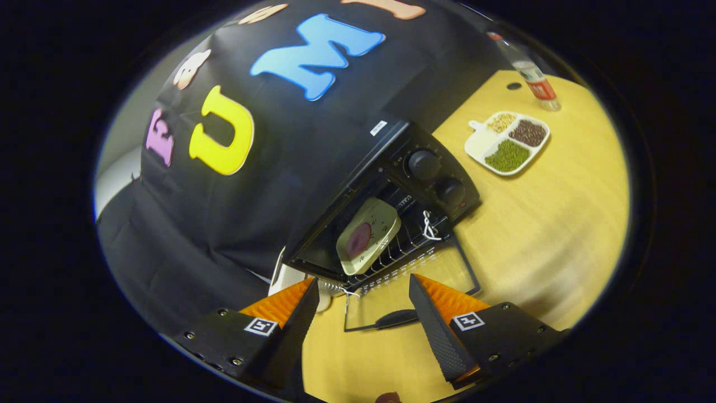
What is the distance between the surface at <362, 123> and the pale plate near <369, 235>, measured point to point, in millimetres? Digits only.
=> 311
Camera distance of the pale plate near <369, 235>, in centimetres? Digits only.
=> 28.4
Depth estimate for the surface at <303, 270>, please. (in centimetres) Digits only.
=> 28.3
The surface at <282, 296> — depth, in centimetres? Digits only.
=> 10.0
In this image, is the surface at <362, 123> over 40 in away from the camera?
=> no
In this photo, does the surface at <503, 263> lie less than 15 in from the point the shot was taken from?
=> yes
